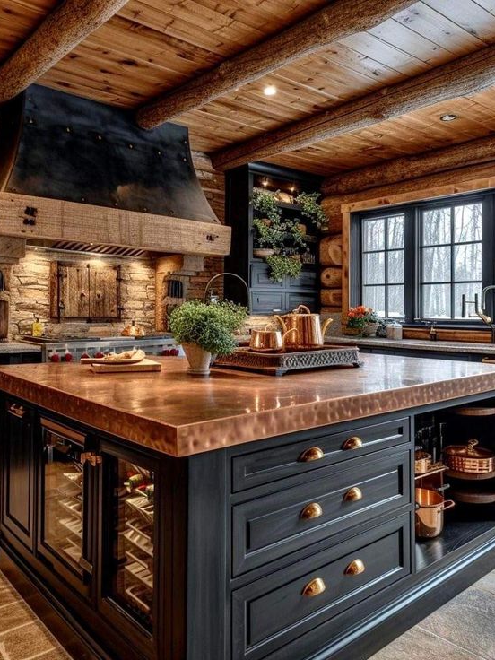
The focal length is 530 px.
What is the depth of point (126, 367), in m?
2.377
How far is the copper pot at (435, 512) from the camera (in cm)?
243.2
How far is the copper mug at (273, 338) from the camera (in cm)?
247.9
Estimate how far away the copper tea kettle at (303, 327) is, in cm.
261.3
